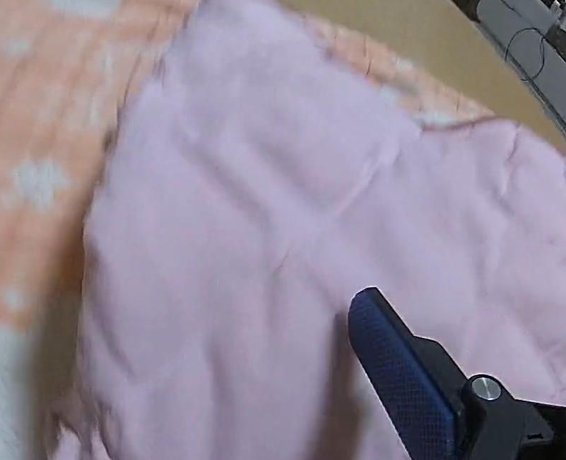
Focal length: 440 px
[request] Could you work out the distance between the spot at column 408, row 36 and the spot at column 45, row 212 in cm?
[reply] 71.3 cm
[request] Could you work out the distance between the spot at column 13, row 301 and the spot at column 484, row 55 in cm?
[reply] 116.4 cm
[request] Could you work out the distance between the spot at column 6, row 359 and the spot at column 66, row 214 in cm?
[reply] 8.8 cm
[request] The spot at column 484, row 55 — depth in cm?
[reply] 100.4 cm
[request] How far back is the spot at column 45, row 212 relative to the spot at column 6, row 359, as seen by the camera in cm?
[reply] 5.2 cm
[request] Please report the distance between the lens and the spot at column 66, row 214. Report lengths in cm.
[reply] 21.2 cm
